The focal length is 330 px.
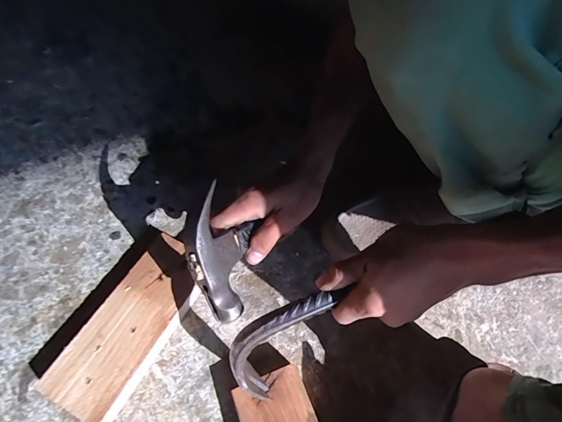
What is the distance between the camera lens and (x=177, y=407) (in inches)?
13.83

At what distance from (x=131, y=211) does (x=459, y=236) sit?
1.359 feet

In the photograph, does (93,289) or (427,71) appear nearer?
(427,71)

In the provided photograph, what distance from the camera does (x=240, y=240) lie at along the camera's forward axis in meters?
0.326

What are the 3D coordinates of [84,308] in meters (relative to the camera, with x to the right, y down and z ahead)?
(-0.237, 0.119, 0.407)

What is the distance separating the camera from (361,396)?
36.1 centimetres

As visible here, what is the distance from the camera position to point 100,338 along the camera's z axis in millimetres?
366

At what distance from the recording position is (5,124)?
0.555 meters

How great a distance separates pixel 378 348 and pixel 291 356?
0.108m

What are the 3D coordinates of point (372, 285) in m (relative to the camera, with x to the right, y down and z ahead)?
(0.072, 0.059, 0.257)

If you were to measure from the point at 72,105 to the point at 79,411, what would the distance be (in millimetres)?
480

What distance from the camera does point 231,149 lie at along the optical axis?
53.4 centimetres

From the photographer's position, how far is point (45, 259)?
434 mm

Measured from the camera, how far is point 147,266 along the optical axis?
1.337ft

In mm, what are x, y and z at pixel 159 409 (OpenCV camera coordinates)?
(-127, 211, 350)

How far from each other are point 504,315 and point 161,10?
0.870m

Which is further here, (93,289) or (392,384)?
(93,289)

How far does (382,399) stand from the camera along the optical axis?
0.356 m

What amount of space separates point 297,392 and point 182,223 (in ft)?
0.865

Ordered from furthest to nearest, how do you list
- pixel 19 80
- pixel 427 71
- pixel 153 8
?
pixel 153 8 > pixel 19 80 > pixel 427 71

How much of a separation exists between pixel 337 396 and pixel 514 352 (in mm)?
224

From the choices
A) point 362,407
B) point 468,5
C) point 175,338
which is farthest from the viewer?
point 175,338

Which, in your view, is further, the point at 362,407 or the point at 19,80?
the point at 19,80
